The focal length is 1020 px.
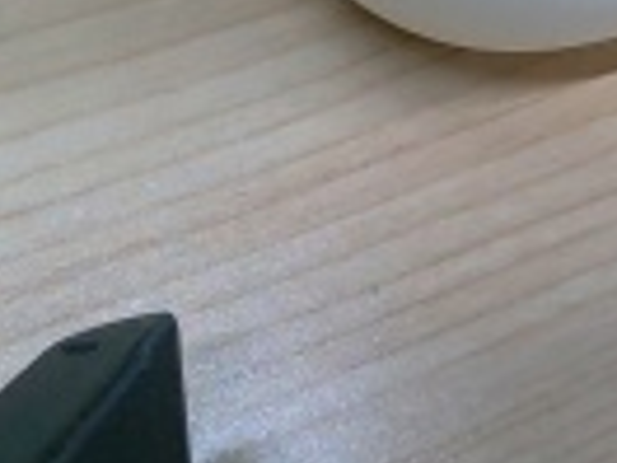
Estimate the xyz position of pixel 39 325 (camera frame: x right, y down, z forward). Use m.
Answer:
(-0.030, 0.011, 0.119)

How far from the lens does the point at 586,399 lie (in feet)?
0.346

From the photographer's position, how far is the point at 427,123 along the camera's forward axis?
0.129 meters

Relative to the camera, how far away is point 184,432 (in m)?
0.089

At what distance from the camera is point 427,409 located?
0.352 feet

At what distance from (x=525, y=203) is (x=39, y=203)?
0.058m

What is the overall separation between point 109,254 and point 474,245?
0.139 ft

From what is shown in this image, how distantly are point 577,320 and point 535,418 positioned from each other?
0.51 inches

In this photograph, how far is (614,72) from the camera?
0.130m

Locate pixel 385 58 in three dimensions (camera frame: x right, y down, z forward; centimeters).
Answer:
(1.1, -2.2, 13.5)

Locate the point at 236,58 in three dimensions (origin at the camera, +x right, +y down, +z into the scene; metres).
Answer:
(-0.009, -0.022, 0.138)

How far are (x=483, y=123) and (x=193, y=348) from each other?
1.79 inches

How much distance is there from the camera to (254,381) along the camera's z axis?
11.2 cm

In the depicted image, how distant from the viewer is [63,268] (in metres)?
0.123

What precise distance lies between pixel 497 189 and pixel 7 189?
0.194ft

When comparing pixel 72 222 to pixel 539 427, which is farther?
pixel 72 222

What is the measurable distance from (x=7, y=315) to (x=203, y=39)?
0.147 ft

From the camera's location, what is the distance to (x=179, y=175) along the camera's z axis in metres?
0.128

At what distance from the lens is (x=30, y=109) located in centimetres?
13.7
